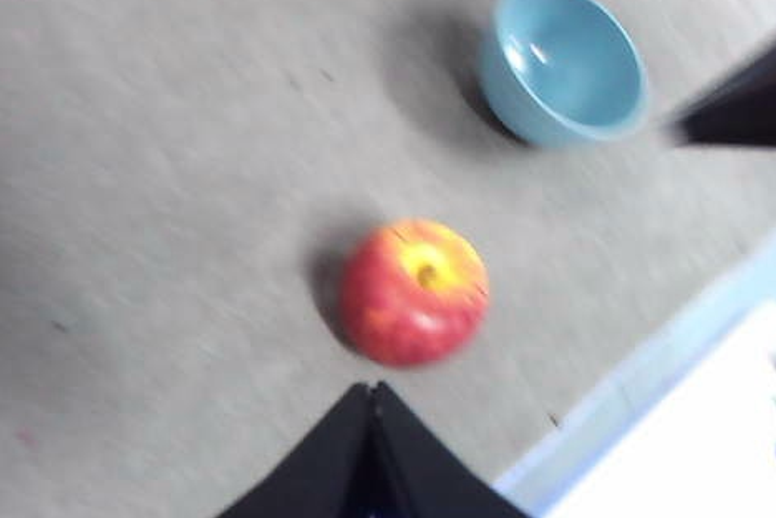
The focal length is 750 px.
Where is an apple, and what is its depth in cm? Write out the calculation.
Pixel: (415, 291)
Edges: (339, 293), (488, 293)
Apparent size = 488 − 339 = 149 px
Actual size ≈ 8.3 cm
Depth = focal length × actual size ÷ apparent size = 750 × 8.3 ÷ 149 = 41.8 cm
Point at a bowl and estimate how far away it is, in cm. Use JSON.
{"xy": [567, 58], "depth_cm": 54.5}
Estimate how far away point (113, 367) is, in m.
0.341
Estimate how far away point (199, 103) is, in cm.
41.5
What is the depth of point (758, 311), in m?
0.567
